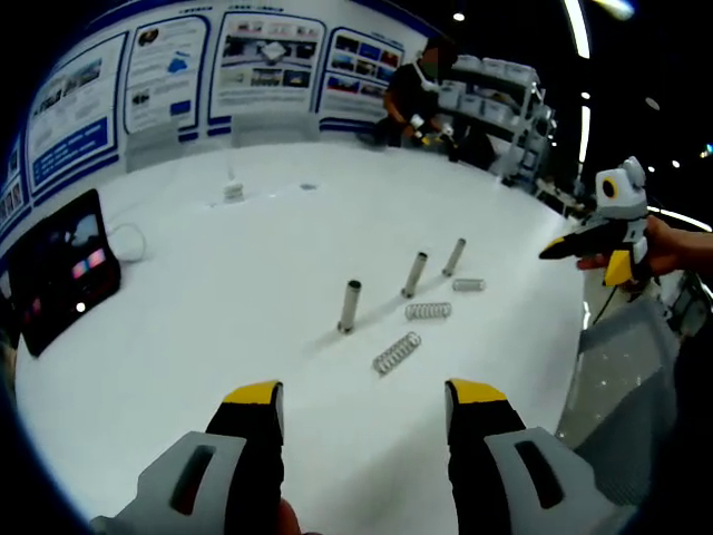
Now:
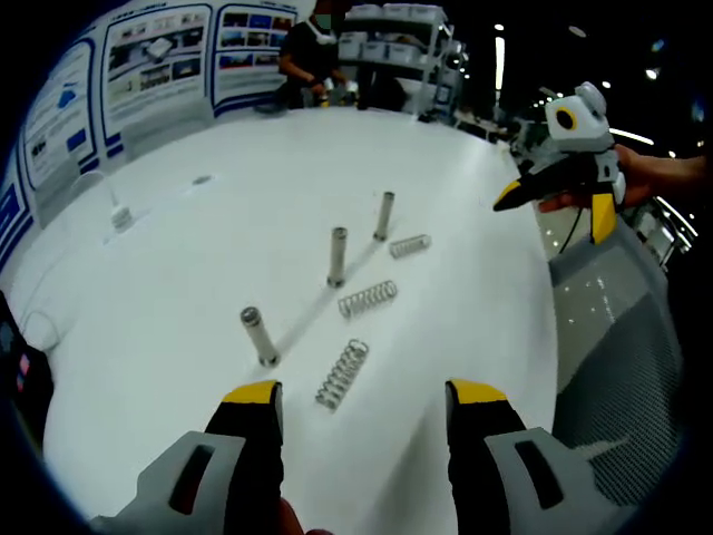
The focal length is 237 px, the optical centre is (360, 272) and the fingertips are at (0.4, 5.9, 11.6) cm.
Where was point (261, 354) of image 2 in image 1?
[341, 321]
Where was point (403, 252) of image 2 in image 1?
[463, 288]
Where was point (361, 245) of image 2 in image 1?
[432, 275]
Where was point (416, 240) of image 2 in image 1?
[474, 282]
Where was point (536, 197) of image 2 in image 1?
[575, 255]
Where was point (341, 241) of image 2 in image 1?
[422, 263]
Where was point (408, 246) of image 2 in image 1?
[467, 285]
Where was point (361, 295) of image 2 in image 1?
[424, 307]
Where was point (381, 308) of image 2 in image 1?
[436, 321]
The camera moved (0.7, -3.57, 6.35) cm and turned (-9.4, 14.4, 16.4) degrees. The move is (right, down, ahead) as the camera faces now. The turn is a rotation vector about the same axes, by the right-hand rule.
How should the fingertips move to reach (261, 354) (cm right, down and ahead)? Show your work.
Same point in image 1: (341, 321)
Lens distortion: too large to triangulate
Depth ≈ 14.0 cm
Right of the camera ≈ -6.5 cm
Down from the camera ≈ 5.4 cm
Offset = (right, down, depth) − fingertips = (-6.5, 5.4, 14.0) − (0.4, 5.9, 11.6) = (-6.9, -0.5, 2.4) cm
Is that point where the fingertips would close? no
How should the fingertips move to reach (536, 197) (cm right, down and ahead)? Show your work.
Same point in image 1: (575, 255)
Lens distortion: too large to triangulate
Depth ≈ 21.0 cm
Right of the camera ≈ 20.6 cm
Down from the camera ≈ -8.8 cm
Offset = (right, down, depth) − fingertips = (20.6, -8.8, 21.0) − (0.4, 5.9, 11.6) = (20.2, -14.7, 9.4) cm
Is that point where the fingertips would close? no
